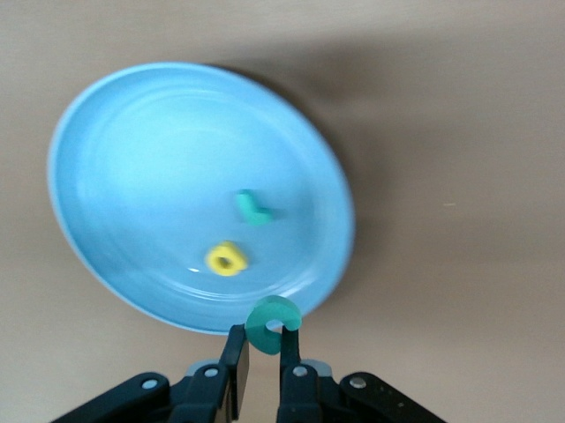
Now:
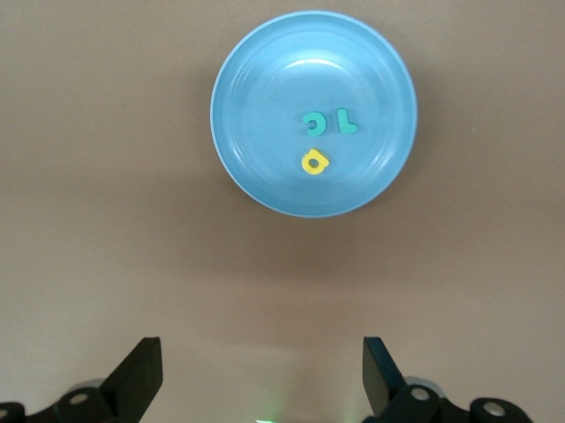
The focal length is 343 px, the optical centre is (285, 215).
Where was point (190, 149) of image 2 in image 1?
[66, 251]
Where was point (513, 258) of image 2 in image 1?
[538, 363]
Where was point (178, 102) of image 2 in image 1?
[31, 197]
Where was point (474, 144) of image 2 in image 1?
[455, 222]
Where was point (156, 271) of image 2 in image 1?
[76, 383]
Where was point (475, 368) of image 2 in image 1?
out of view
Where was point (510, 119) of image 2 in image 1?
[508, 183]
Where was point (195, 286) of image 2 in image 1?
hidden
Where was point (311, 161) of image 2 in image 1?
[218, 260]
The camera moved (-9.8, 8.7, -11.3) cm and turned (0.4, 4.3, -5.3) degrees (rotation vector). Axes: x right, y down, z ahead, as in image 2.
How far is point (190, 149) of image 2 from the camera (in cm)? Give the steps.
In image 1: (66, 251)
Lens distortion: small
Corrected for the turn = (66, 251) rotated by (-0.4, -4.3, 5.3) degrees = (25, 233)
Shift in x = 25 - 190 = -165 px
Pixels from centre = 25 - 285 = -260 px
Depth = (focal length · move right - pixels from centre · move ahead) / shift = (343 · (-9.8) - (-260) · (-11.3)) / (-165) = (-3361.4 - 2938) / (-165) = -6299.4 / (-165) = 38.2 cm
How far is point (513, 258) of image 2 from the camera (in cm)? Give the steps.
In image 1: (538, 363)
Lens distortion: small
Corrected for the turn = (538, 363) rotated by (-0.4, -4.3, 5.3) degrees = (487, 379)
Shift in y = 379 - 258 = 121 px
Pixels from centre = 379 - 215 = 164 px
Depth = (focal length · move down - pixels from centre · move ahead) / shift = (343 · 8.7 - 164 · (-11.3)) / 121 = (2984.1 - (-1853.2)) / 121 = 4837.3 / 121 = 40.0 cm
